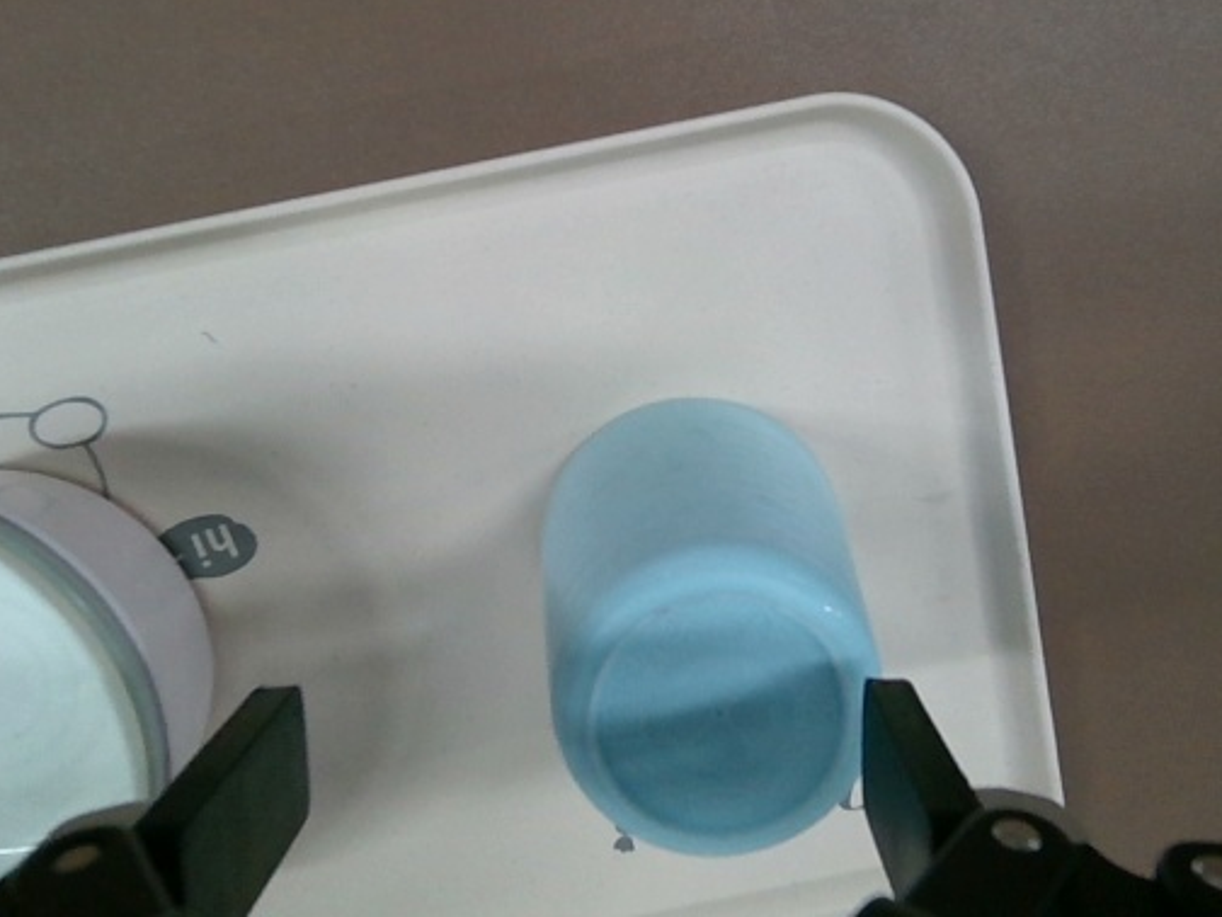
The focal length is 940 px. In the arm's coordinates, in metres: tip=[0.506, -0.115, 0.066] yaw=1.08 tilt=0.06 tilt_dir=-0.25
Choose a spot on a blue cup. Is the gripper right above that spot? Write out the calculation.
Blue cup: pixel (704, 663)
Spot straight below the gripper: (588, 700)
Error right in the image ≈ 0.020 m
Error up in the image ≈ 0.012 m
Image right, in the arm's axes = (cos(yaw), sin(yaw)) = (cos(1.08), sin(1.08)) = (0.471, 0.882)
Image up, in the arm's axes = (-sin(yaw), cos(yaw)) = (-0.882, 0.471)
Move = error right * image right + error up * image up = 0.020 * (0.471, 0.882) + 0.012 * (-0.882, 0.471) = (-0.001, 0.023) m
Target = tip + move = (0.506, -0.115) + (-0.001, 0.023) = (0.505, -0.092) m
Length of the move = sqrt((-0.001)^2 + 0.023^2) = 0.023 m
Lined up (within 0.02 m)? 0.023 >= 0.02, so no
